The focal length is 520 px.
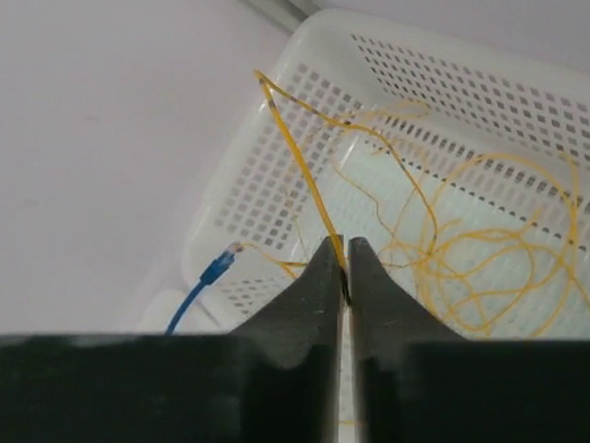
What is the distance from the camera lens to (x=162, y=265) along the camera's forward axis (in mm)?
499

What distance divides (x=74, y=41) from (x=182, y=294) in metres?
0.222

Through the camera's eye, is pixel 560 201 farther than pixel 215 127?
No

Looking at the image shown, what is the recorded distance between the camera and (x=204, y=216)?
1.514ft

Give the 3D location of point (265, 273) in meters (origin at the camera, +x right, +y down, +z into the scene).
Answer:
(-0.026, 0.047, 0.483)

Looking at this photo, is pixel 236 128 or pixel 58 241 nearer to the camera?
pixel 58 241

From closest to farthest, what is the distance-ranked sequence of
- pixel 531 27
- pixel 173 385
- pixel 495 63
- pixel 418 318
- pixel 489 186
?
pixel 173 385 < pixel 418 318 < pixel 531 27 < pixel 495 63 < pixel 489 186

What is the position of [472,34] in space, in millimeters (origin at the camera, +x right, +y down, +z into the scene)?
(112, -118, 311)

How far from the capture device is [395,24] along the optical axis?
36.7 centimetres

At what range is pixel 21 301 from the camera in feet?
1.419

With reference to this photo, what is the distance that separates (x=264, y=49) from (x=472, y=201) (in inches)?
9.01

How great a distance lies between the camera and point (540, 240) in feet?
1.177

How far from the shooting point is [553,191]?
0.363 m

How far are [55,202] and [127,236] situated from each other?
69 mm

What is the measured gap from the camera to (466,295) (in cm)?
38.6

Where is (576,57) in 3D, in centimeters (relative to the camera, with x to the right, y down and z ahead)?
(15.2, -8.9, 25.9)

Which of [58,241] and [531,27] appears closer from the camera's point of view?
[531,27]

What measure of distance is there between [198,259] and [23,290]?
135 millimetres

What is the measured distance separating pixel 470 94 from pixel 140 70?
0.253 m

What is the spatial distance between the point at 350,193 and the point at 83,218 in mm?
230

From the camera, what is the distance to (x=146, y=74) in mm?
412

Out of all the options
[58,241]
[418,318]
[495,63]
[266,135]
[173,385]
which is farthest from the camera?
[266,135]

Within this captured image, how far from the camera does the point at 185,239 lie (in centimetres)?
46.7
